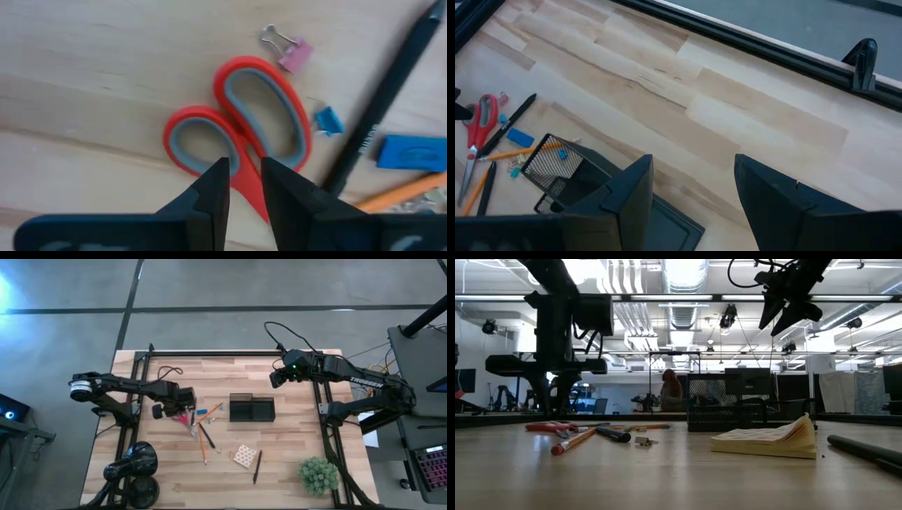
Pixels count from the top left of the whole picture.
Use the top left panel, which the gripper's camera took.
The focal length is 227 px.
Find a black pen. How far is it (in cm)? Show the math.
Location: (380, 119)
Opposite edges: (376, 89), (393, 100)
Apparent size = √((393 − 376)² + (100 − 89)²) = 20 px
True size ≈ 1.1 cm
Distance = focal length × true size ÷ apparent size = 227 × 1.1 ÷ 20 = 12.5 cm
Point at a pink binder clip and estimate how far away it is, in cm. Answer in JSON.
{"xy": [289, 48], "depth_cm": 11.5}
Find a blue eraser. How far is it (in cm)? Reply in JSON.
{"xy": [412, 151], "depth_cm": 13.3}
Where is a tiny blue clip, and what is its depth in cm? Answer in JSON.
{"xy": [328, 122], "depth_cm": 12.8}
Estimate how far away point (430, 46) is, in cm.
11.7
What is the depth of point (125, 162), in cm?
13.4
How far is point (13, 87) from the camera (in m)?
0.116
